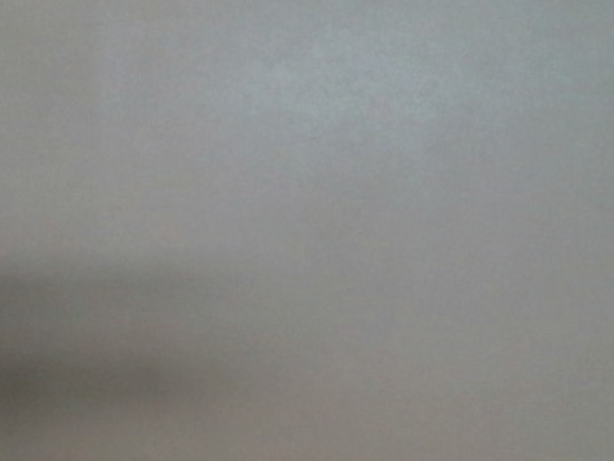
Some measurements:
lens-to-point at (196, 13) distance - 0.624m
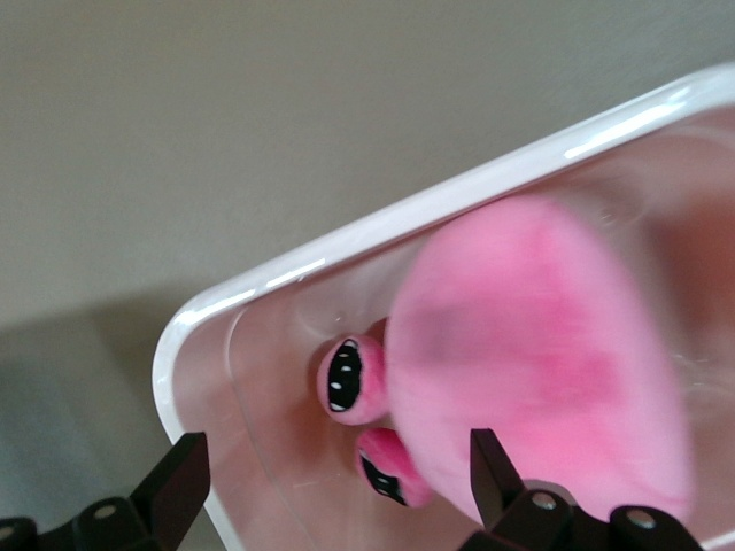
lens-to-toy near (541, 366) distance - 0.199m
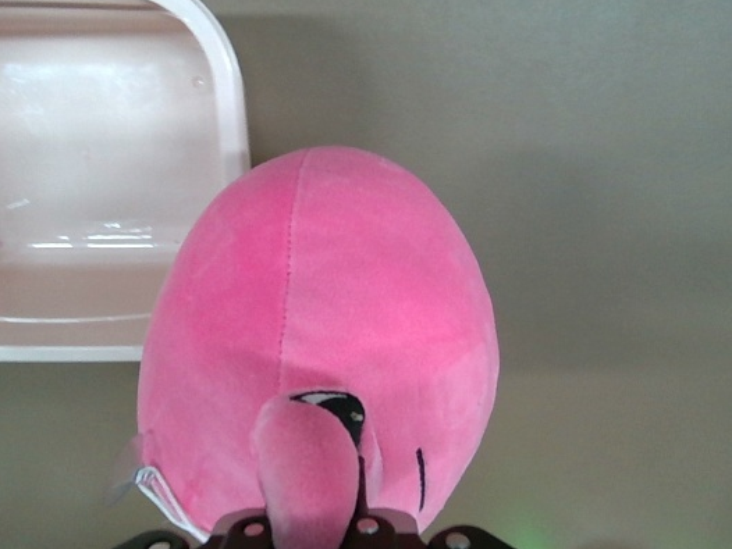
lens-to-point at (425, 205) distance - 0.216m
